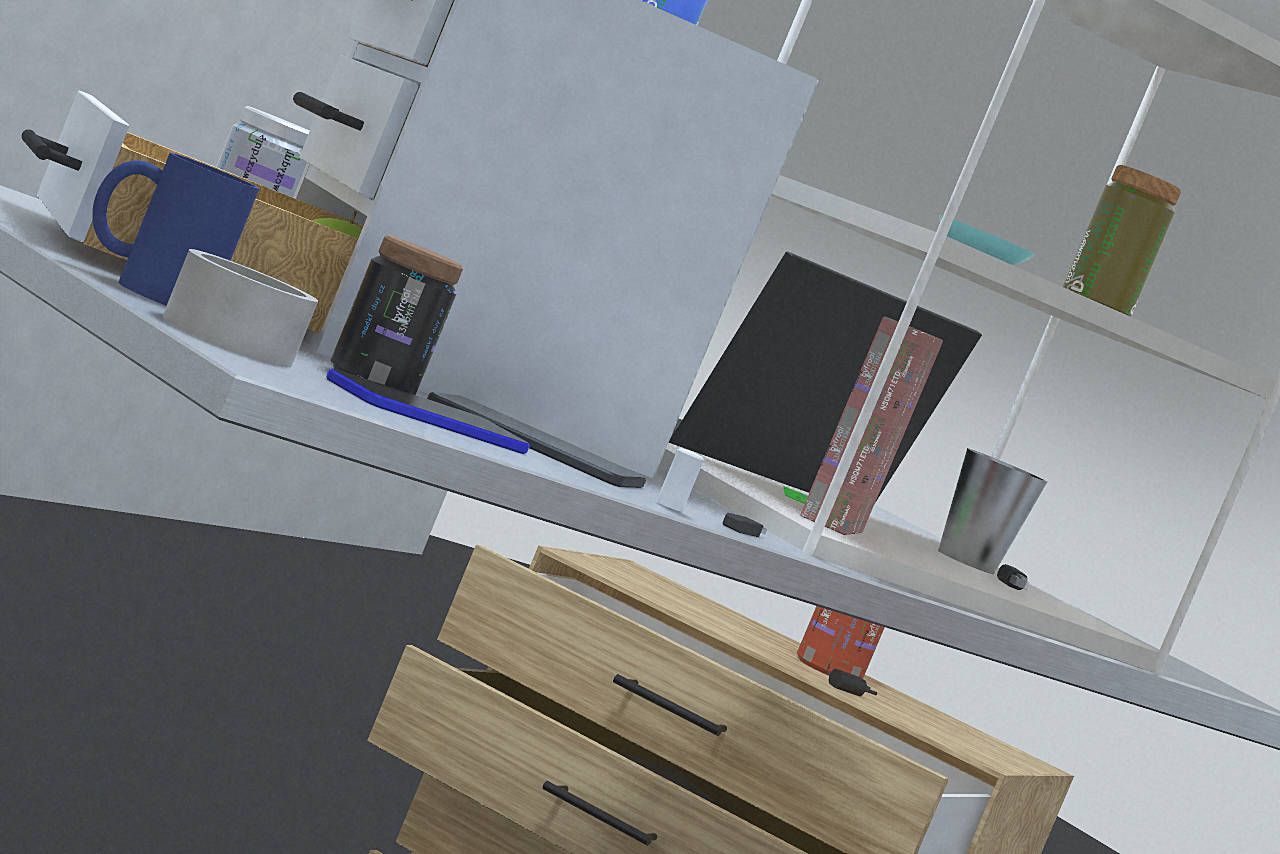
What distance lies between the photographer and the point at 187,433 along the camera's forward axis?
6455 mm

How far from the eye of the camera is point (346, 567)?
684.7cm

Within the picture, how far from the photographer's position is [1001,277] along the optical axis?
6.906 feet

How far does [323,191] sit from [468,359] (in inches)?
11.47

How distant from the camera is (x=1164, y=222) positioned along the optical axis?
2.34 metres

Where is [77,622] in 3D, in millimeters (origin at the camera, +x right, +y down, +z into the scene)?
(-1020, 355, 5109)

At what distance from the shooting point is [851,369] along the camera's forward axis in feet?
8.24

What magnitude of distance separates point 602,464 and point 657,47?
0.32 metres

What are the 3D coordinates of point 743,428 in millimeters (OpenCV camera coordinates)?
(90, 1, 2457)

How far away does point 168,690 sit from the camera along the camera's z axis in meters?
4.88

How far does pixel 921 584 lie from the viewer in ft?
7.04

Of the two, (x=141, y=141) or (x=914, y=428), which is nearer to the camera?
(x=141, y=141)

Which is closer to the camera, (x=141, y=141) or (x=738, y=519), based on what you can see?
(x=738, y=519)

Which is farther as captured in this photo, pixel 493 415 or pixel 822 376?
pixel 822 376

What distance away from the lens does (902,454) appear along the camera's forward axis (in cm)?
263.9

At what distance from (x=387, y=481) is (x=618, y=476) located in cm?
528.3

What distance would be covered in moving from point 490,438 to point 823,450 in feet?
2.21
